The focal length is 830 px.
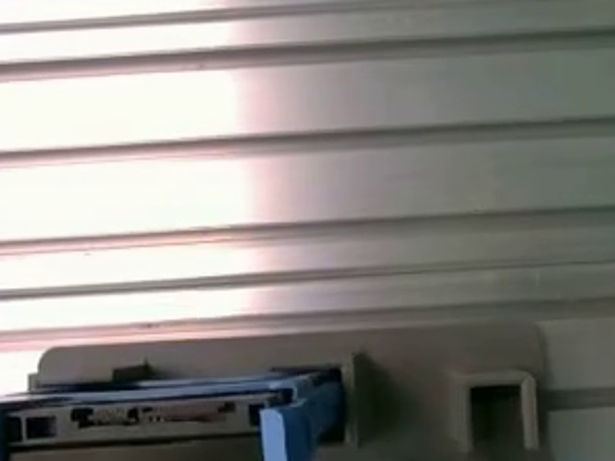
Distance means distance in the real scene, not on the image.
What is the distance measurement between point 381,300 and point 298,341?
0.04 metres

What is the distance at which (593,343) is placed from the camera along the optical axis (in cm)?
34.3

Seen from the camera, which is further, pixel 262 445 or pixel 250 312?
pixel 250 312

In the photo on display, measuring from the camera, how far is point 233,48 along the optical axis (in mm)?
380

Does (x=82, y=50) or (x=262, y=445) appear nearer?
(x=262, y=445)

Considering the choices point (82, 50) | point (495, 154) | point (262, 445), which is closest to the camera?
point (262, 445)

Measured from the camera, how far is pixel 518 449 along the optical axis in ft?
1.11

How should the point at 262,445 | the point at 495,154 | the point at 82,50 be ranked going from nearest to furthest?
the point at 262,445
the point at 495,154
the point at 82,50

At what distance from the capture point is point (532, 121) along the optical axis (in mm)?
358

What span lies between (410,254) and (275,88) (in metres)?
0.09

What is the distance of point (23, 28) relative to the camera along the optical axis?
395 millimetres

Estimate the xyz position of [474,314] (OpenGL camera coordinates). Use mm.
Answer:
(73, -37, -352)

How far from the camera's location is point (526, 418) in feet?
0.99

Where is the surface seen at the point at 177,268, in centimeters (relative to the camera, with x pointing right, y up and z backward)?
(-5.6, -1.7, -37.2)

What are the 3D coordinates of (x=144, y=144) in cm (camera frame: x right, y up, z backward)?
(-7.0, 3.7, -38.1)

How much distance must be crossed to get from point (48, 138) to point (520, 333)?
22.5cm

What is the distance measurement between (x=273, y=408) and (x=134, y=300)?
18.3cm

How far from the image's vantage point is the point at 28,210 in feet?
1.26

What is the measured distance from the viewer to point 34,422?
21.4 centimetres

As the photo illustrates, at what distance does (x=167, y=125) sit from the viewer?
38.0 cm

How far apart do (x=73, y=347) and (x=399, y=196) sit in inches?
6.13

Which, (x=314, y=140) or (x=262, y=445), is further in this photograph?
(x=314, y=140)

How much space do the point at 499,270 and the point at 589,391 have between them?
0.215 feet
